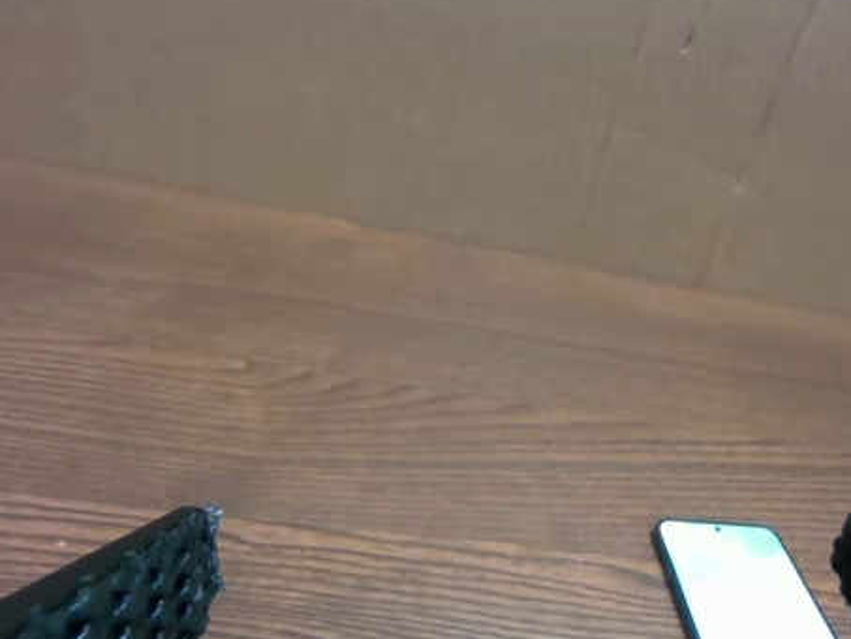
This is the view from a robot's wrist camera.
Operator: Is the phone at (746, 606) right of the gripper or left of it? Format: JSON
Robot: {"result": "right"}
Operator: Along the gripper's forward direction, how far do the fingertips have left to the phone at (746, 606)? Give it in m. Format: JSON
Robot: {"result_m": 0.138}
